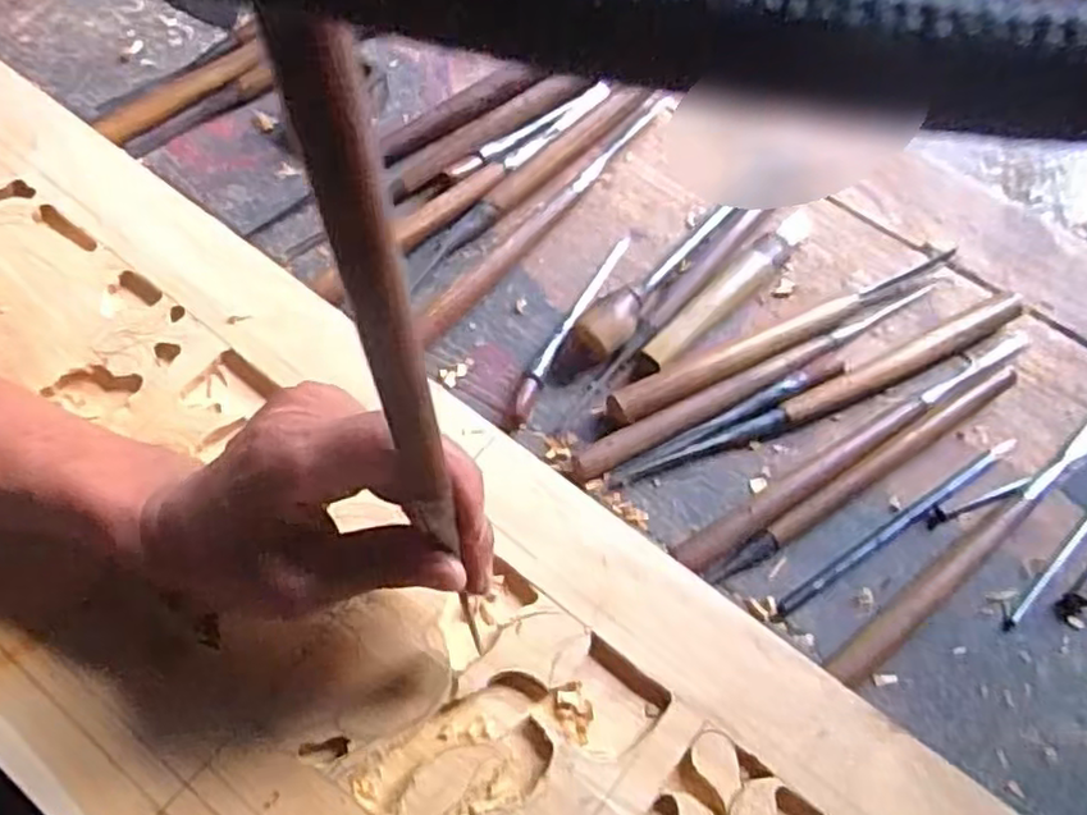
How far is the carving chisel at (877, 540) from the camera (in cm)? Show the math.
Edges: (770, 615), (1015, 443)
Physical size ~ 16.0 cm
Apparent size = sqrt((1015 - 770)**2 + (615 - 443)**2) = 299 px
Focal length ~ 820 px
Distance = focal length * physical size / apparent size = 820 * 16.0 / 299 = 43.9 cm
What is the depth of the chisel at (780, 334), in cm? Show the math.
Edges: (603, 417), (953, 251)
Physical size ~ 22.2 cm
Apparent size = sqrt((953 - 603)**2 + (417 - 251)**2) = 387 px
Distance = focal length * physical size / apparent size = 820 * 22.2 / 387 = 47.0 cm
